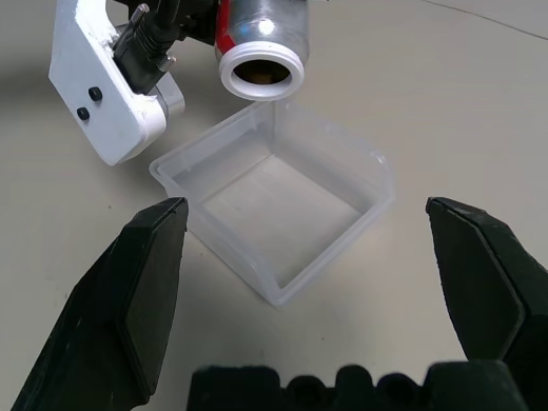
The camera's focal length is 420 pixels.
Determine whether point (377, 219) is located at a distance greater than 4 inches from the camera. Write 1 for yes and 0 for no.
1

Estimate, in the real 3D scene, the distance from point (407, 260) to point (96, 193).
8.5 inches

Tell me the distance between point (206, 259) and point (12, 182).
6.7 inches

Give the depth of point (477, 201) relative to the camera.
10.7 inches

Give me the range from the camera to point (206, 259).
10.1 inches

